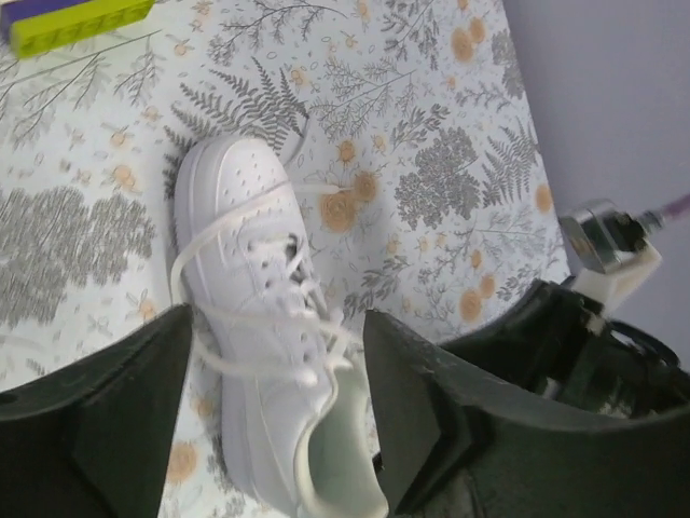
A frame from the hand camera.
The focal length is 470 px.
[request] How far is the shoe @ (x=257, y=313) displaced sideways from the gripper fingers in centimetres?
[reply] Left 1.6 centimetres.
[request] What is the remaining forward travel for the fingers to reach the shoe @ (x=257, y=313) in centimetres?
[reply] 8.6 centimetres.
